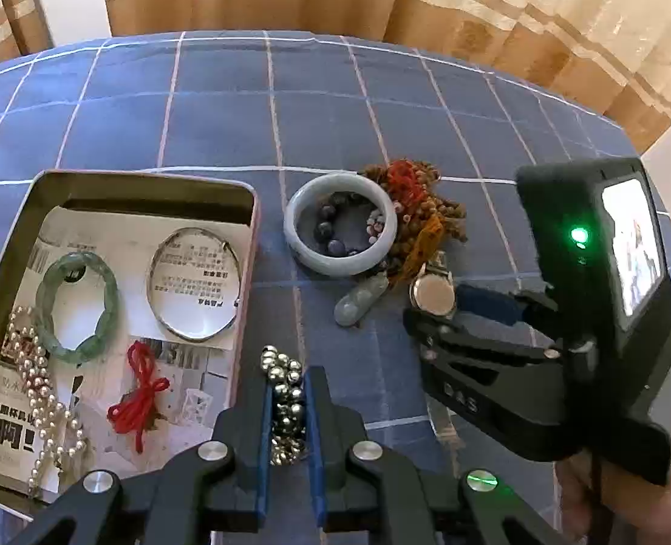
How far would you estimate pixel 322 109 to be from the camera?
305mm

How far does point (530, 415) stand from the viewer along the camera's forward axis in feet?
0.37

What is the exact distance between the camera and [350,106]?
31.5cm

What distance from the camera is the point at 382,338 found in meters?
0.23

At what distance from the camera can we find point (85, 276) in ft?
0.65

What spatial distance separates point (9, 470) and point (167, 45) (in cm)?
39.2

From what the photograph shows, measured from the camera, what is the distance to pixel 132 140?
0.819 ft

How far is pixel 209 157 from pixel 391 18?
2.123ft

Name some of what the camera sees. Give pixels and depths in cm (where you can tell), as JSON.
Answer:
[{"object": "red cord", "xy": [139, 398]}, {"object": "green bangle", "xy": [76, 308]}, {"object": "pink tin box", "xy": [248, 252], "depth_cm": 18.7}, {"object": "thin silver bangle", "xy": [200, 291]}, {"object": "pearl string", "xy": [42, 398]}, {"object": "silver bead chain", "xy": [285, 398]}]

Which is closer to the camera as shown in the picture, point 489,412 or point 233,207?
point 489,412

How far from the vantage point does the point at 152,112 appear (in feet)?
0.87

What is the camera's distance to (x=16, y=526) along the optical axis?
118mm

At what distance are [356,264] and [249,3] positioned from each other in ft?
2.00

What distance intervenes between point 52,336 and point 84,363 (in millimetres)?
26

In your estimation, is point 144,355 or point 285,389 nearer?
point 285,389

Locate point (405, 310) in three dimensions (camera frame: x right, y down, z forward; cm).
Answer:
(4.5, 2.4, 23.4)

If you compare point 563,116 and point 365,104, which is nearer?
point 365,104

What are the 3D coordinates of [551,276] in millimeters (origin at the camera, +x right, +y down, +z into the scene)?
(73, 1, 110)
